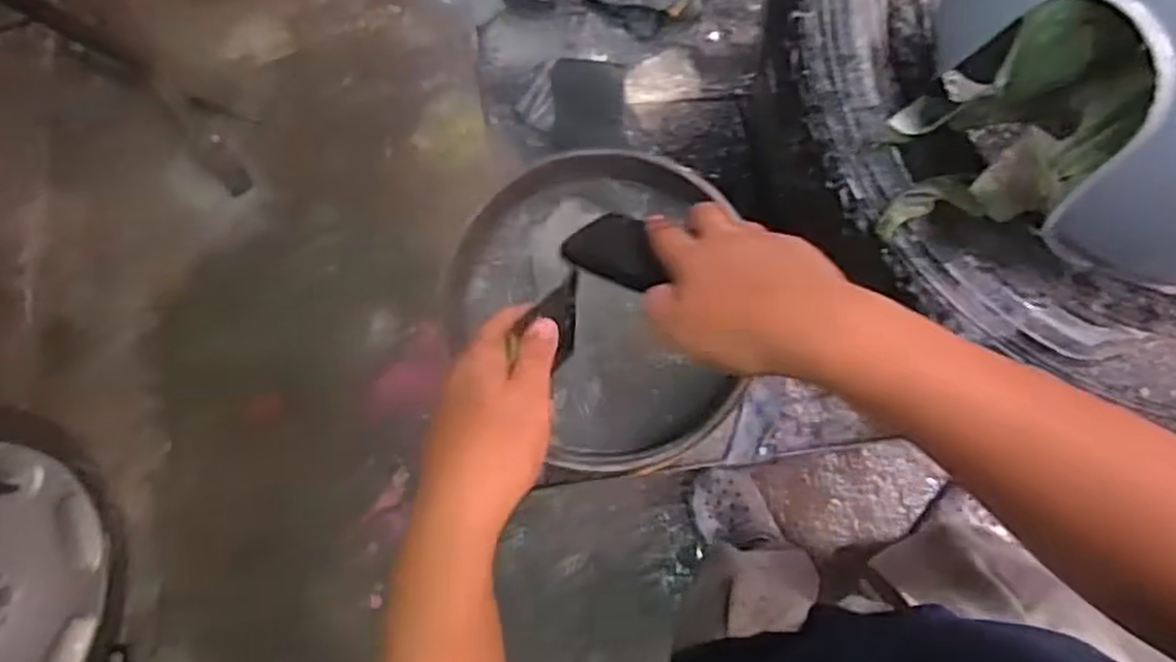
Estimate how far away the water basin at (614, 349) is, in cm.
57.6
